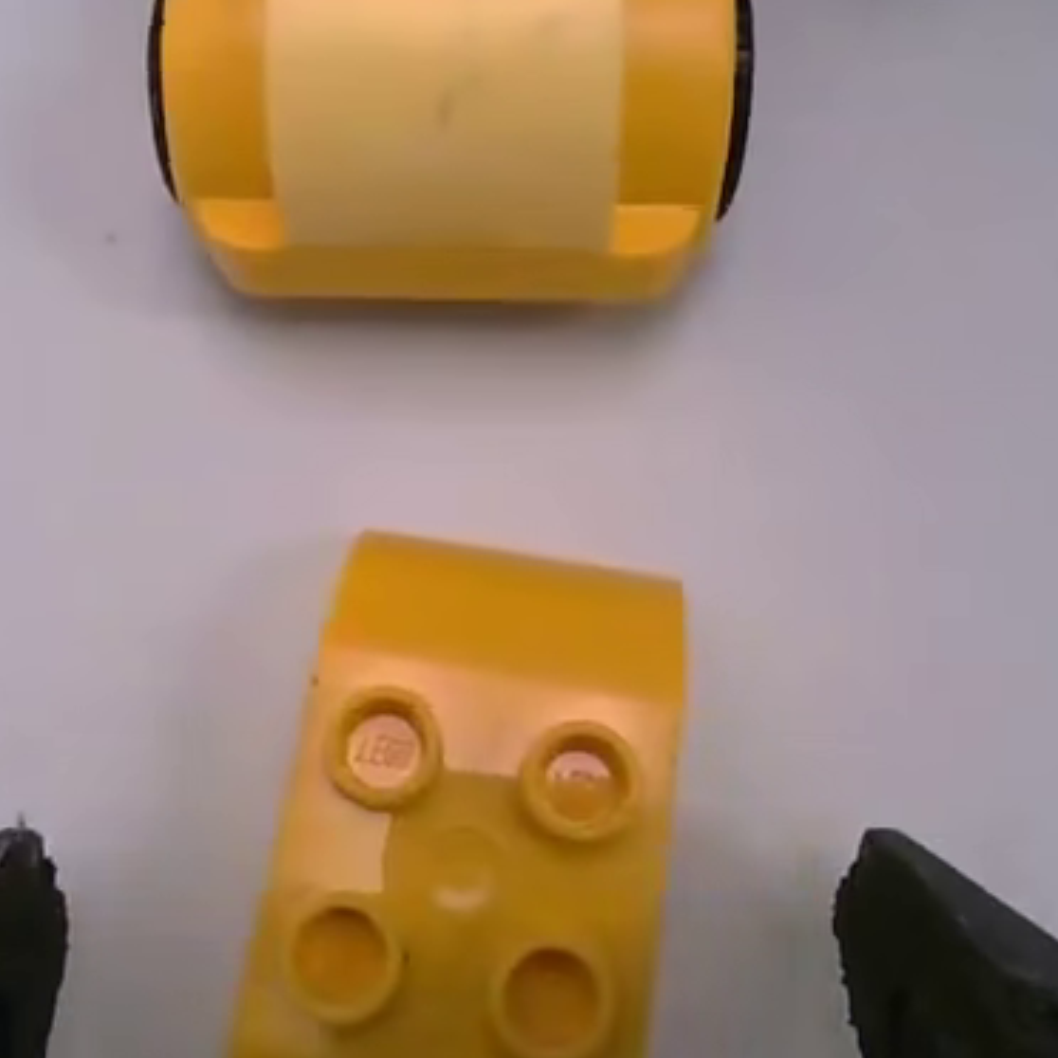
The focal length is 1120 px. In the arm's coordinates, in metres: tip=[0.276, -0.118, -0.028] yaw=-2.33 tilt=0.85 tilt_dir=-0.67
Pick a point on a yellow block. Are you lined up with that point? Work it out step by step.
Yellow block: at (450, 971)
Going straight down, the gripper lands at: (439, 894)
Error right in the picture ≈ 0.001 m
Error up in the picture ≈ -0.006 m
Picture right, in the arm's axes = (cos(yaw), sin(yaw)) = (cos(-2.33), sin(-2.33)) = (-0.688, -0.725)
Picture up, in the arm's axes = (-sin(yaw), cos(yaw)) = (0.725, -0.688)
Move = error right × picture right + error up × picture up = 0.001 × (-0.688, -0.725) + (-0.006) × (0.725, -0.688) = (-0.005, 0.003) m
Target = tip + move = (0.276, -0.118) + (-0.005, 0.003) = (0.271, -0.115) m
Distance to move = √((-0.005)² + 0.003²) = 0.006 m
Lined up (within 0.02 m)? 0.006 < 0.02, so yes
